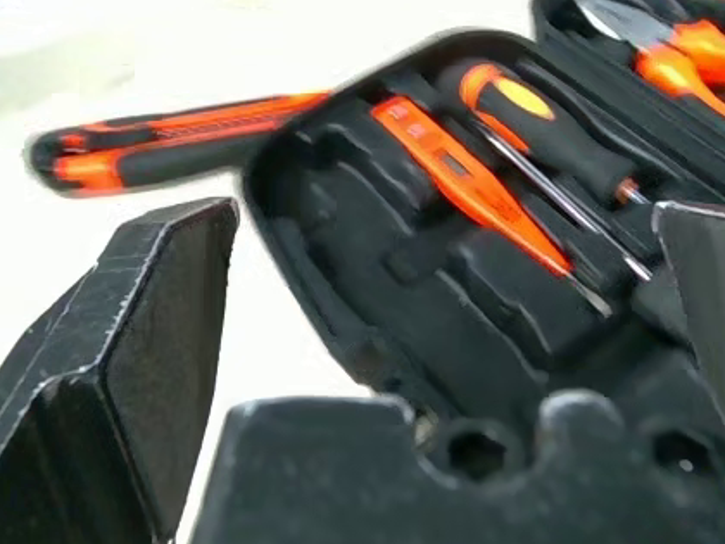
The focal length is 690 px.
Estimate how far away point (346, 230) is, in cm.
25.8
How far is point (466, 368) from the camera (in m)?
0.215
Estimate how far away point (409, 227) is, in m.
0.257
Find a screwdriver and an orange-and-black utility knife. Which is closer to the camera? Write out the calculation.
Screwdriver: pixel (466, 182), depth ≈ 25.3 cm
Orange-and-black utility knife: pixel (147, 151), depth ≈ 29.8 cm
Comparison: 25.3 < 29.8
Closer to the camera: screwdriver
